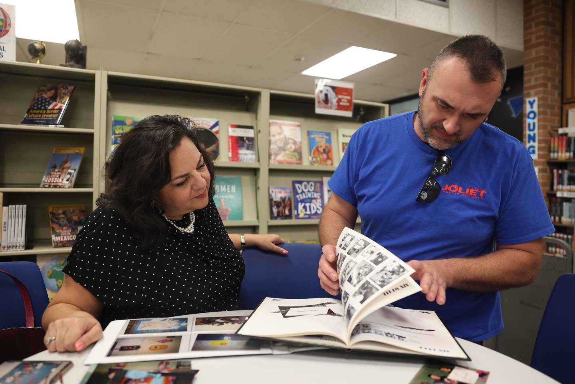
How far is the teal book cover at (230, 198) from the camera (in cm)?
280.9
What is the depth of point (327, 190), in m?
3.172
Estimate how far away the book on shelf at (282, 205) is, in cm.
294.9
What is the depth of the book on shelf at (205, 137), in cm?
275.6
